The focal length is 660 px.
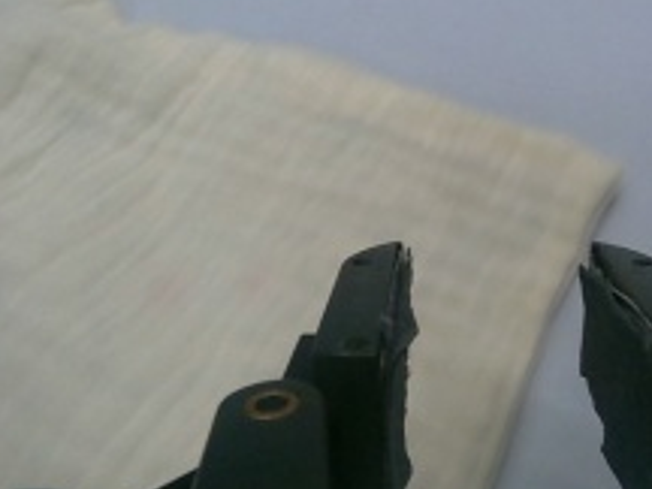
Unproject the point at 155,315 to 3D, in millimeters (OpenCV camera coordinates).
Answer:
(-42, 18, 174)

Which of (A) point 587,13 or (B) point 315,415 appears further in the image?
(A) point 587,13

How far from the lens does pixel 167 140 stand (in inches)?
8.05

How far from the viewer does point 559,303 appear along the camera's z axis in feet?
0.484

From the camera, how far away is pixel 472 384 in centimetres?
14.3

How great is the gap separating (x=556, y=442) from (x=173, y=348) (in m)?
0.094

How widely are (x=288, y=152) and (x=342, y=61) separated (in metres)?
0.037

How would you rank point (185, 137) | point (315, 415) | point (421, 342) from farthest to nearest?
point (185, 137) > point (421, 342) > point (315, 415)

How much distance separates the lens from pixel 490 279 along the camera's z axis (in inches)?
6.12

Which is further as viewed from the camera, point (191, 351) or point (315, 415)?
point (191, 351)

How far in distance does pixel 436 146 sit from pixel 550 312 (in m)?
0.058

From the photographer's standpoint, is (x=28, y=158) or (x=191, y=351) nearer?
(x=191, y=351)

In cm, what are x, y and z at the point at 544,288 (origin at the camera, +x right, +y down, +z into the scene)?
(5.2, 1.0, 15.0)

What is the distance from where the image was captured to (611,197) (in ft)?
0.518

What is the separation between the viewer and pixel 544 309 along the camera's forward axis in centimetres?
14.8

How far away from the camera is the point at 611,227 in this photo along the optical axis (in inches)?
6.05

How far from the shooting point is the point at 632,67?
0.177m

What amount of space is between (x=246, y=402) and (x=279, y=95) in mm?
145

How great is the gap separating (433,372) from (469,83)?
0.089 meters

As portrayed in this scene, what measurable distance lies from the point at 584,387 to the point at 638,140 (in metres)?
0.071

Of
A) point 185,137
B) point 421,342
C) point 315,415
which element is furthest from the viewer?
point 185,137

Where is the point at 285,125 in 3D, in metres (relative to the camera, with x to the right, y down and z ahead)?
(-0.011, -0.035, 0.197)

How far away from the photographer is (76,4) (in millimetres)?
250
